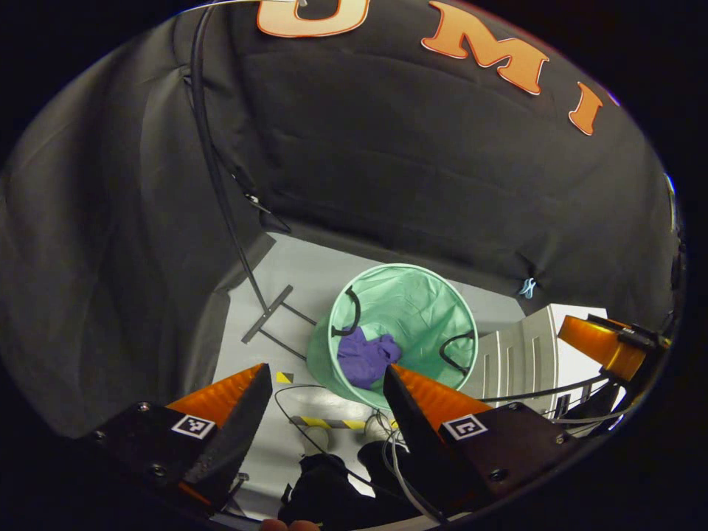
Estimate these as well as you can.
(1) Compare the depth of the round green laundry hamper at 408,302 and the spot at 486,293; which is closer to the camera?
Solution: round green laundry hamper at 408,302
(2) i need the depth for the purple garment at 366,358
Measure in cm. Round it. Just the number.
Solution: 88
(3) In this picture, how far from the camera is the spot at 352,141 in cm? Round it. Just the number.
Solution: 58
(4) Estimate depth: the spot at 250,337. Measure in cm. Round it. Just the number.
Solution: 92
(5) Hey, which is nearer the camera, the spot at 497,340 or the spot at 512,361?
Solution: spot at 512,361
(6) How far does the camera sit from the spot at 177,213 in cm? Round it. Just the number.
Solution: 62
(7) Please compute the straight-line distance between the round green laundry hamper at 408,302 and the spot at 497,340. Measure in cm. Round it. Just the number.
Solution: 37
